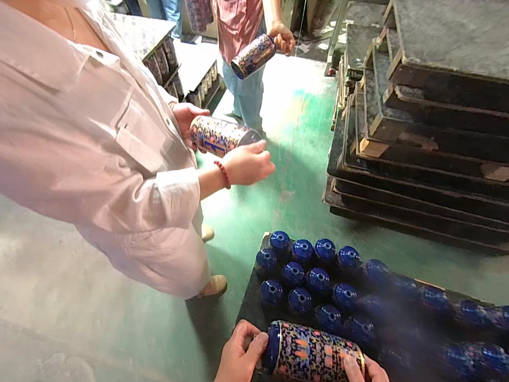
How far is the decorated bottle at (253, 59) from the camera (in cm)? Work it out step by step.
Edge pixels: (233, 71), (273, 39)
Actual size ~ 18.6 cm
Apparent size = sqrt((273 - 233)**2 + (71 - 39)**2) = 51 px
Focal length ~ 230 px
Depth = focal length * actual size / apparent size = 230 * 18.6 / 51 = 83.9 cm
